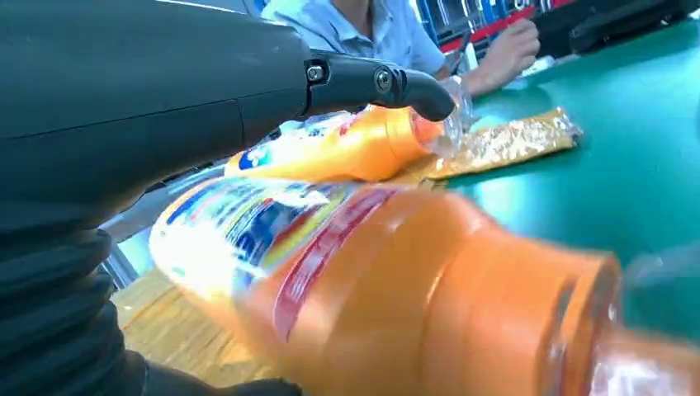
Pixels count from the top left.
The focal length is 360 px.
[request] Say how far the surface at (555, 151) is from the surface at (549, 151). (Unit: millimetres)
[reply] 4 millimetres
[request] the surface at (662, 294) or the surface at (555, 151) nearer to camera
a. the surface at (662, 294)
b. the surface at (555, 151)
[reply] a. the surface at (662, 294)
[request] i need the depth for the surface at (549, 151)
a. 469 millimetres
b. 659 millimetres
c. 237 millimetres
d. 333 millimetres
[reply] c. 237 millimetres
